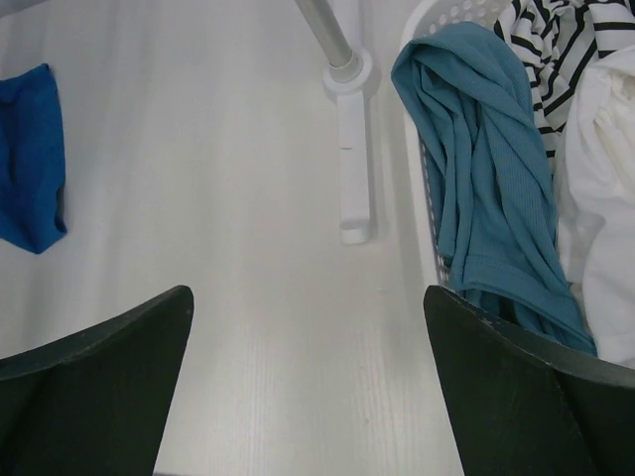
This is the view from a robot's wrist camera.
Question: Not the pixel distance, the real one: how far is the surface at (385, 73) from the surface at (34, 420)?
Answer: About 43.1 cm.

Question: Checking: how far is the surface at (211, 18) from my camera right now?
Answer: That's 52.5 cm.

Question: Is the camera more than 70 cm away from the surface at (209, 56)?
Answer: no

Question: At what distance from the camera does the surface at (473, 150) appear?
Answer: About 29.5 cm from the camera.

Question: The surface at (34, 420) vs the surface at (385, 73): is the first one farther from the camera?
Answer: no

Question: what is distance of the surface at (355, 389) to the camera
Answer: About 35.2 cm from the camera.

